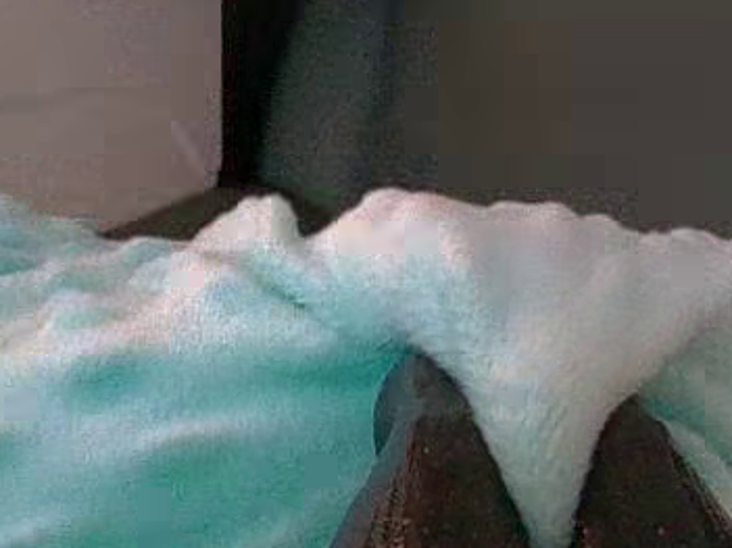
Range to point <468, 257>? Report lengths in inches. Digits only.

3.7

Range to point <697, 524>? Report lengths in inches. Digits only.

2.5

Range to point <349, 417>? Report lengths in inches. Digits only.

4.1

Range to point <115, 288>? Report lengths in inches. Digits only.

5.5

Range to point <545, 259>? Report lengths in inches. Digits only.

3.9

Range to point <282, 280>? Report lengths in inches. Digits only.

4.4

